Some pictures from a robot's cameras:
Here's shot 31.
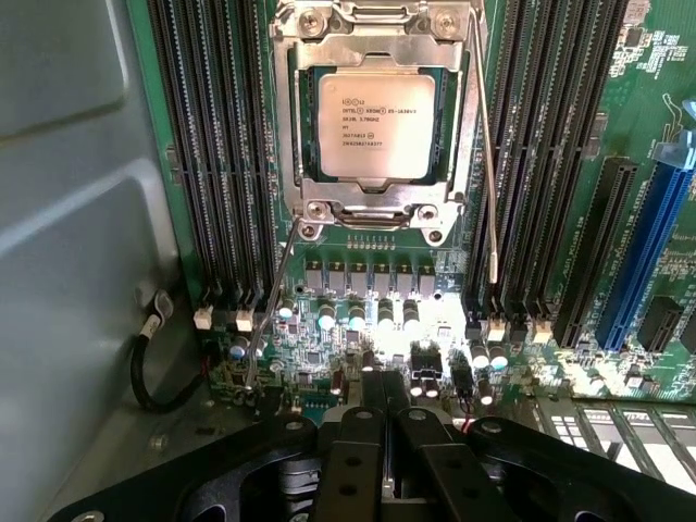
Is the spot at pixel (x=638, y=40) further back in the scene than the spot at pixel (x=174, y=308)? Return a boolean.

false

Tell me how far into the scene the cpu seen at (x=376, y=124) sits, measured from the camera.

160 millimetres

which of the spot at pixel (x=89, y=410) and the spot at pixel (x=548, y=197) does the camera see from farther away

the spot at pixel (x=548, y=197)

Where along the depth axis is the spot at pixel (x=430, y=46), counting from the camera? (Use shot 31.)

147 millimetres

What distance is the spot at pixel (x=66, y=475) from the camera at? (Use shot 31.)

143 millimetres

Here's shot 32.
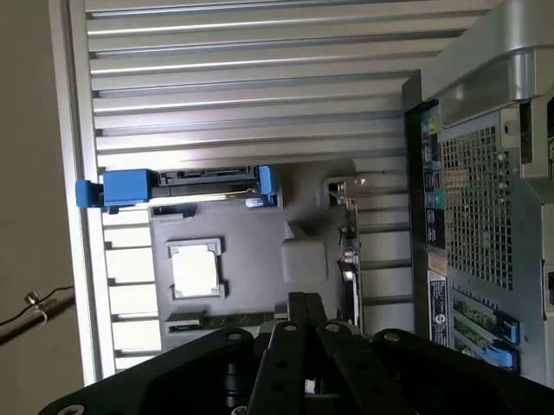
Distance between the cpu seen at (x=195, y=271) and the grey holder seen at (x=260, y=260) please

67 millimetres

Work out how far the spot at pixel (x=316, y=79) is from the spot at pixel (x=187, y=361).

323 millimetres

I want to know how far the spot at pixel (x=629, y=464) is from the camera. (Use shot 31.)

202 millimetres

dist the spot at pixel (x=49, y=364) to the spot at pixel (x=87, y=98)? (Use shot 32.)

1280 millimetres

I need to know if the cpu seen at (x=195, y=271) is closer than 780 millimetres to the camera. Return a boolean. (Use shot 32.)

true

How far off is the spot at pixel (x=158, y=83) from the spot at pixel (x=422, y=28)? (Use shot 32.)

280 millimetres

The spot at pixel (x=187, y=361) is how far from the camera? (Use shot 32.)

90 millimetres

